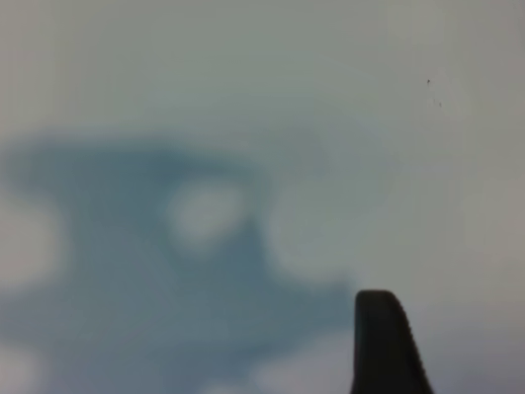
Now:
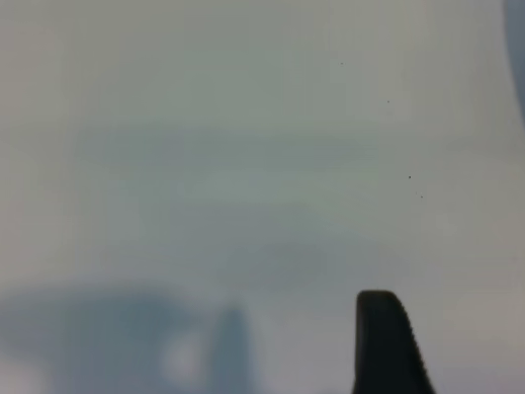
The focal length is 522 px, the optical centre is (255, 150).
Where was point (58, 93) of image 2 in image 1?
[32, 14]
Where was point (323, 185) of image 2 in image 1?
[335, 124]
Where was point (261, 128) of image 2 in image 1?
[266, 56]
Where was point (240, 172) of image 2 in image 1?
[242, 109]
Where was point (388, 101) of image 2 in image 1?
[413, 22]
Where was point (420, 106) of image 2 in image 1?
[449, 28]
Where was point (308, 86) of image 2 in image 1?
[320, 4]
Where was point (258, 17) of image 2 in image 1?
out of view
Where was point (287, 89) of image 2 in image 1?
[297, 8]
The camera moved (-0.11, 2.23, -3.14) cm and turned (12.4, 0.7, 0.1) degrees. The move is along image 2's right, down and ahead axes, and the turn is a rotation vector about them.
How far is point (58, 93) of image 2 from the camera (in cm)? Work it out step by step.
In image 1: (32, 14)
Lens distortion: small
Without the rotation = (32, 14) rotated by (-12.4, -0.7, -0.1) degrees = (31, 130)
Parallax in y = 130 - 93 = 37 px
Pixels from centre = 130 - 150 = -20 px
Depth = (focal length * move down - pixels from centre * move ahead) / parallax = (522 * 2.23 - (-20) * (-3.14)) / 37 = (1164.06 - 62.8) / 37 = 1101.26 / 37 = 29.8 cm
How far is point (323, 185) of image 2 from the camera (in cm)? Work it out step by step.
In image 1: (335, 124)
Lens distortion: small
Without the rotation = (335, 124) rotated by (-12.4, -0.7, -0.1) degrees = (329, 238)
Parallax in y = 238 - 185 = 53 px
Pixels from centre = 238 - 150 = 88 px
Depth = (focal length * move down - pixels from centre * move ahead) / parallax = (522 * 2.23 - 88 * (-3.14)) / 53 = (1164.06 - (-276.32)) / 53 = 1440.38 / 53 = 27.2 cm
